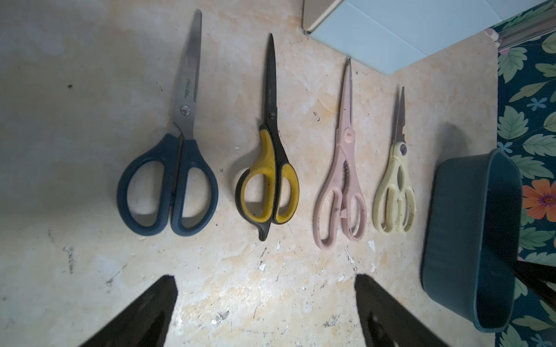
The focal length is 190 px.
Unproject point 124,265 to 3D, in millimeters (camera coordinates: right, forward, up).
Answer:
(-104, 137, -61)

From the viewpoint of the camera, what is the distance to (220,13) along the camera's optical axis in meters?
0.17

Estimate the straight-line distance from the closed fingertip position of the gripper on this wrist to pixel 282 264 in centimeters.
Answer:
10.6

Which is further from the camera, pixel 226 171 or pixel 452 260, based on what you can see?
pixel 452 260

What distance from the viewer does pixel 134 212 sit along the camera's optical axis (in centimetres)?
14.0

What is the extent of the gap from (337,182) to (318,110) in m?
0.08

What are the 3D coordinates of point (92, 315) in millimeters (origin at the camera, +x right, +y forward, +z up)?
(-119, 129, -89)

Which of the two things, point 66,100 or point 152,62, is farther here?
point 152,62

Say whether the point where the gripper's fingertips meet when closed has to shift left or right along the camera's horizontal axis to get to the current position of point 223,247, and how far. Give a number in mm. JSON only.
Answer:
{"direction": "left", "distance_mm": 41}

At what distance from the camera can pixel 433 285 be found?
28.9cm

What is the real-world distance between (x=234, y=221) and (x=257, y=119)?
9.0 cm

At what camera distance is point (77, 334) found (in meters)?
0.13

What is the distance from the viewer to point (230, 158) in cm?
17.1

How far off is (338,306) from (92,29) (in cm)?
32.5

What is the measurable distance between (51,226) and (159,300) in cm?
10.2

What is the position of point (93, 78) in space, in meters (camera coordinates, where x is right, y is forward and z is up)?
(-0.119, 0.130, 0.060)

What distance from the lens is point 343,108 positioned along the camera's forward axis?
223mm

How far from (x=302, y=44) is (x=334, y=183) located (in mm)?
144

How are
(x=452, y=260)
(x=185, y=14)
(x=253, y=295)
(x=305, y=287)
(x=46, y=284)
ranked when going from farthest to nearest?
(x=452, y=260)
(x=305, y=287)
(x=253, y=295)
(x=185, y=14)
(x=46, y=284)

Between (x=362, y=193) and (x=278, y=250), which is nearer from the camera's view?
(x=278, y=250)

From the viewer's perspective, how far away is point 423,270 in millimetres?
305

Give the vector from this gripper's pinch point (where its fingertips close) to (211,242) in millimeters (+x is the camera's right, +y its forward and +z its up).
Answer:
(-50, 69, -4)

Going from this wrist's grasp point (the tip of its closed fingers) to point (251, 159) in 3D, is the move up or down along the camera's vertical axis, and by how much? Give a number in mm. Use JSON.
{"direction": "up", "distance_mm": 63}

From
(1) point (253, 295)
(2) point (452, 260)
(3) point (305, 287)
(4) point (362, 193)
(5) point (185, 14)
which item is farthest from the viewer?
(2) point (452, 260)

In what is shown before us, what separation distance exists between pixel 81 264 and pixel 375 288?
0.18m

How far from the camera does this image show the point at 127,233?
5.43 inches

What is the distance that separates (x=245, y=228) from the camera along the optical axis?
177mm
